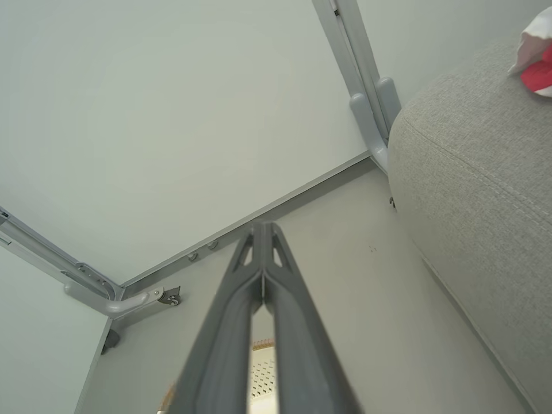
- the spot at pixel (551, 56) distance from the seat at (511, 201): 4.6 in
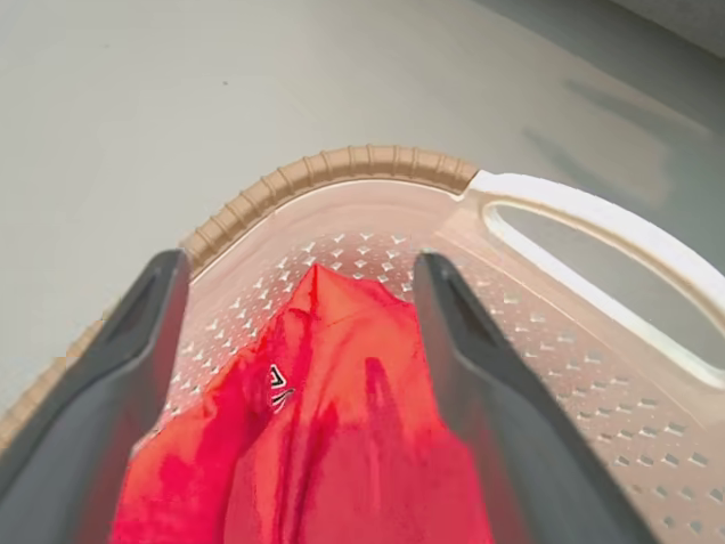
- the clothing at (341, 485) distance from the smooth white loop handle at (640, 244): 5.3 in
